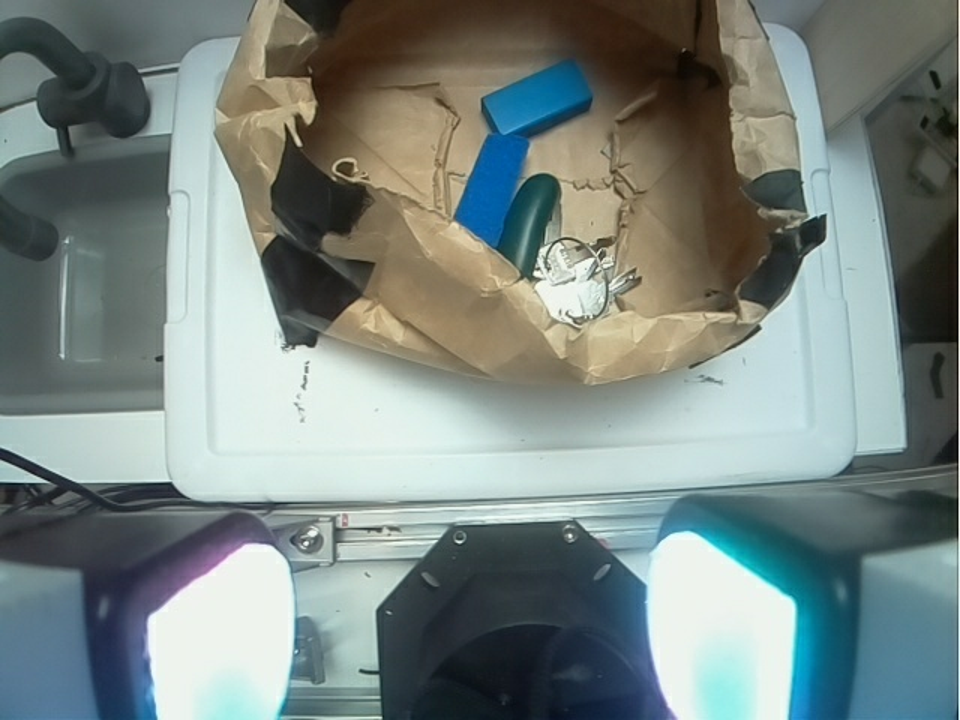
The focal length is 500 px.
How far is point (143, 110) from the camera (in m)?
0.306
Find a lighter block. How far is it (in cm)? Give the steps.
Location: (539, 98)
Endpoints: (489, 124), (586, 80)
Size in the image = sqrt((586 - 489)^2 + (124 - 80)^2) = 107 px
Actual size ≈ 6.6 cm
Depth = focal length * actual size / size in the image = 500 * 6.6 / 107 = 30.8 cm
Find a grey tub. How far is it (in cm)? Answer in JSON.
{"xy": [75, 302], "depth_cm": 31.2}
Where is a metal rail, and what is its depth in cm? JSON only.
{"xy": [602, 516], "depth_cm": 28.3}
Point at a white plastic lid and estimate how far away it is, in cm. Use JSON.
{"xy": [495, 428], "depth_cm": 28.3}
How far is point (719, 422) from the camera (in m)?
0.285
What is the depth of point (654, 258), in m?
0.287
